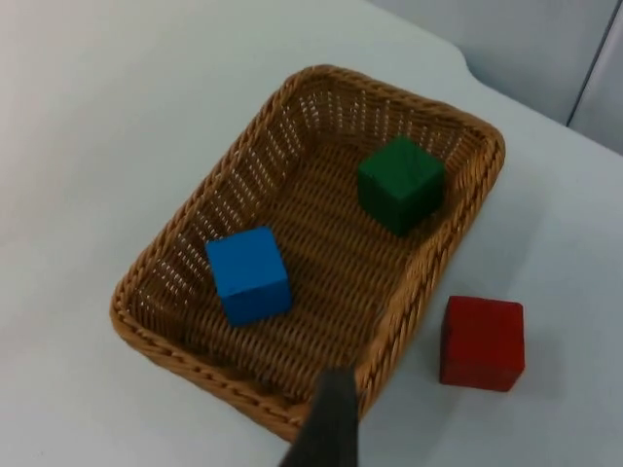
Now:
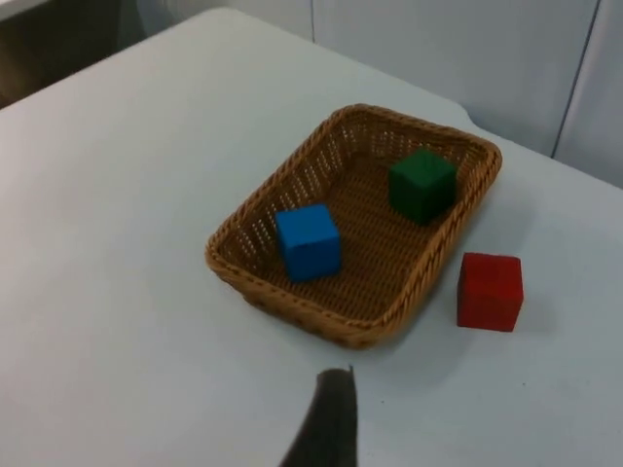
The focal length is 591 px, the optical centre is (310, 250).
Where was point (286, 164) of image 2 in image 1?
[223, 163]
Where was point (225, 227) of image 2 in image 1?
[138, 267]
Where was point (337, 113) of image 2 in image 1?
[291, 80]
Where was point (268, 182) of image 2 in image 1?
[197, 193]
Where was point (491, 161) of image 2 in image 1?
[490, 156]
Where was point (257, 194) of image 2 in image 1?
[182, 212]
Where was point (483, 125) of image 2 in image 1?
[484, 76]
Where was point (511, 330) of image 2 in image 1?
[508, 390]
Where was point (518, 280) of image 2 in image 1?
[519, 339]
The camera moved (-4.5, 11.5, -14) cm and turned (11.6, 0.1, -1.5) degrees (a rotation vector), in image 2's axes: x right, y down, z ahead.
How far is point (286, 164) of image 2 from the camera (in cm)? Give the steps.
In image 1: (223, 163)
Lens distortion: small
With the camera's turn undone = (223, 163) rotated by (-11.6, -0.1, 1.5) degrees = (223, 281)
Disparity in y = 281 - 164 = 117 px
Pixels from centre = 281 - 250 = 31 px
Depth = (focal length · move down - pixels from centre · move ahead) / disparity = (591 · 11.5 - 31 · (-14)) / 117 = (6796.5 - (-434)) / 117 = 7230.5 / 117 = 61.8 cm
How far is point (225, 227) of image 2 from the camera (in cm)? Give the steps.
In image 1: (138, 267)
Lens distortion: small
With the camera's turn undone = (138, 267) rotated by (-11.6, -0.1, 1.5) degrees = (130, 384)
Disparity in y = 384 - 227 = 157 px
Pixels from centre = 384 - 250 = 134 px
Depth = (focal length · move down - pixels from centre · move ahead) / disparity = (591 · 11.5 - 134 · (-14)) / 157 = (6796.5 - (-1876)) / 157 = 8672.5 / 157 = 55.2 cm
